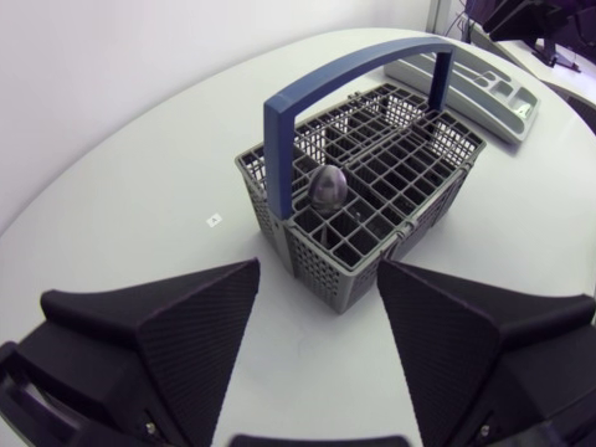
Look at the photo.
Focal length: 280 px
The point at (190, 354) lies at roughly 6.0 cm from the camera.
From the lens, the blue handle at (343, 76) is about 14.6 cm away.
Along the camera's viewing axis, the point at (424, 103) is 27.4 cm out.
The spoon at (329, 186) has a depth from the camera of 20.0 cm.
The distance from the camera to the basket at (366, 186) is 21.6 cm.
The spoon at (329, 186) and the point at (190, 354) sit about 15.9 cm from each other.
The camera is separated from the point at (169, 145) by 44.7 cm.
